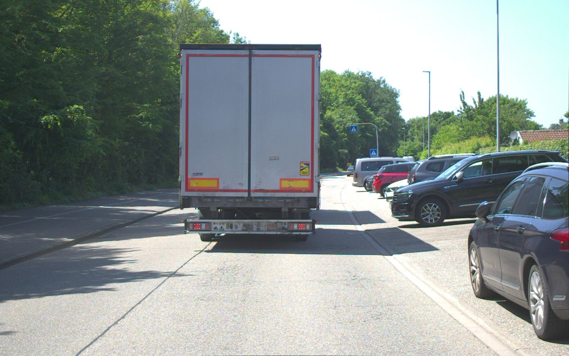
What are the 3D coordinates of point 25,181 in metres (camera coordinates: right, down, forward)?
(-9.10, 0.24, 35.89)

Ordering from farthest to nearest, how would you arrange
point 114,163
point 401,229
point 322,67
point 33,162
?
point 114,163
point 33,162
point 401,229
point 322,67

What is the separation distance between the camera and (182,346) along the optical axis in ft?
28.1

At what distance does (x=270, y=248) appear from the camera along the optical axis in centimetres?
1926

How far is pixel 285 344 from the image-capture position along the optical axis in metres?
8.73

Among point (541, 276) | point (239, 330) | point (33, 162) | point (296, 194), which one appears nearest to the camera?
point (541, 276)

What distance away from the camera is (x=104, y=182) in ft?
153

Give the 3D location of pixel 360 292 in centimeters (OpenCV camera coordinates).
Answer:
(95, 144, 1243)

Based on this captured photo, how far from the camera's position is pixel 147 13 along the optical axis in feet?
163

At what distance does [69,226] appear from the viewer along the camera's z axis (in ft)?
84.4

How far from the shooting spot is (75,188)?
43116 mm

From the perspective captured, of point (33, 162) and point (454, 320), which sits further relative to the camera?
point (33, 162)

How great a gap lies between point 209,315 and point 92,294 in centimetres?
264

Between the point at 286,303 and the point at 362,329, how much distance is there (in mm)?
1904

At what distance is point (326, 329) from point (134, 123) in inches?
1685

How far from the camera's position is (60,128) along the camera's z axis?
39.2 m

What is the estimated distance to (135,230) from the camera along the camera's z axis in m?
26.6

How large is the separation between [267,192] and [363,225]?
367 inches

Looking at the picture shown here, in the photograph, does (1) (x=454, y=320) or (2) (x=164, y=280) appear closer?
(1) (x=454, y=320)

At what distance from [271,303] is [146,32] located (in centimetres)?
4195

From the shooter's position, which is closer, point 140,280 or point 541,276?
point 541,276

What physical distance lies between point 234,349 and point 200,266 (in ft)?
24.0

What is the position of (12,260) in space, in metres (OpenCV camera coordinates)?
(-4.64, 1.47, 17.42)
